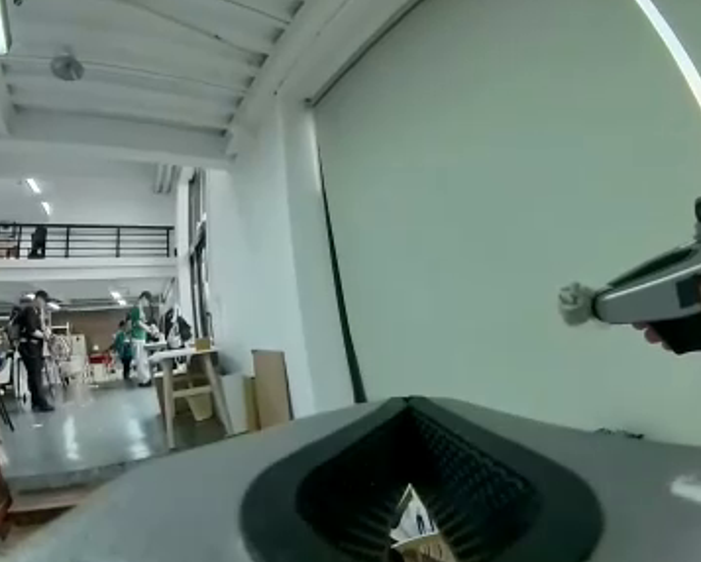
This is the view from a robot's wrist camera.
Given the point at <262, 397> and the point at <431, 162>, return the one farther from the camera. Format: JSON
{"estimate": "point at <262, 397>"}
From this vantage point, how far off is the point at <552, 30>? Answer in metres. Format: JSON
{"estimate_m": 0.64}
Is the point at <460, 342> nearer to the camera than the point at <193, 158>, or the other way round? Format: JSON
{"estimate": "point at <460, 342>"}
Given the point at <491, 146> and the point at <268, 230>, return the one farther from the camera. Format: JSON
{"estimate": "point at <268, 230>"}
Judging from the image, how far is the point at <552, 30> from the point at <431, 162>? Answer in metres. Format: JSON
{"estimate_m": 0.67}
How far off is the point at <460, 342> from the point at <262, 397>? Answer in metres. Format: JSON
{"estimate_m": 1.63}
